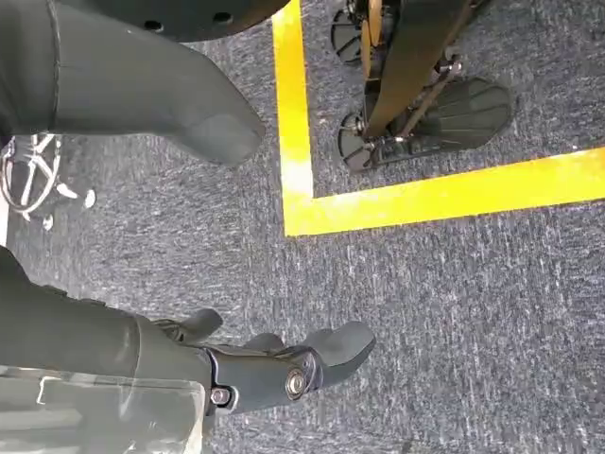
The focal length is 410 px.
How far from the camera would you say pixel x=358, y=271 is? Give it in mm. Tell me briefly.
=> Looks like 681 mm.
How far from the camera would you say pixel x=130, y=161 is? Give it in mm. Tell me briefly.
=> Looks like 977 mm.
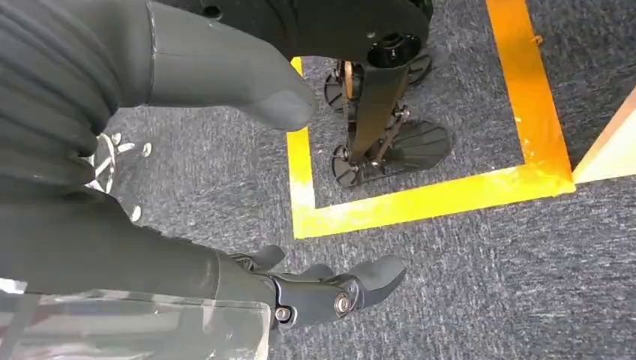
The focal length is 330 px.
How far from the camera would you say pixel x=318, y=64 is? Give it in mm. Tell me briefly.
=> Looks like 848 mm.
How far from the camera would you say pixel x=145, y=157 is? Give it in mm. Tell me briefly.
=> Looks like 1101 mm.
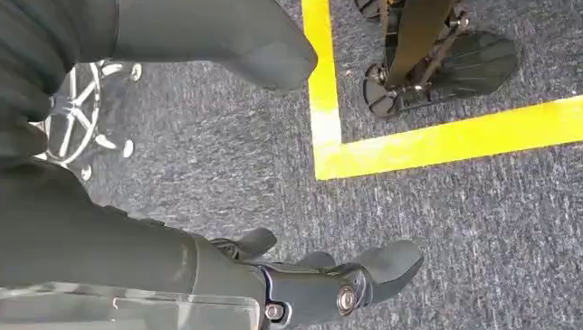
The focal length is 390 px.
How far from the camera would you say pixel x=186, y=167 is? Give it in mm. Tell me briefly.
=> Looks like 973 mm.
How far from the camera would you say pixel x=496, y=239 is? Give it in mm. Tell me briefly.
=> Looks like 569 mm.
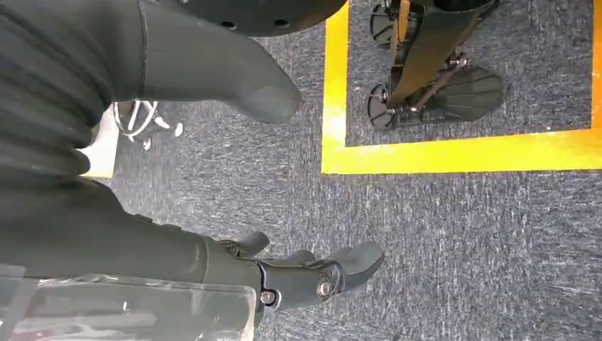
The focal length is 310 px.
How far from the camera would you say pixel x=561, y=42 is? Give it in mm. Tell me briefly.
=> Looks like 510 mm.
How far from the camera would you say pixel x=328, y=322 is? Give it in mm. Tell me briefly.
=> Looks like 699 mm.
